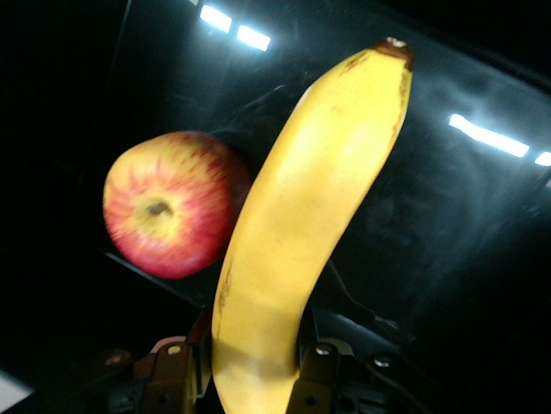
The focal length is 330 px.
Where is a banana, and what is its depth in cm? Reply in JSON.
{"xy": [331, 148], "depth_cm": 10.3}
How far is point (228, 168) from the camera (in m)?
0.155
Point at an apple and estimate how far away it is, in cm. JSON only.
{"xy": [176, 189], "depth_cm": 14.5}
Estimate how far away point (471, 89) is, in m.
0.170
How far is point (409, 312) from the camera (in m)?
0.207
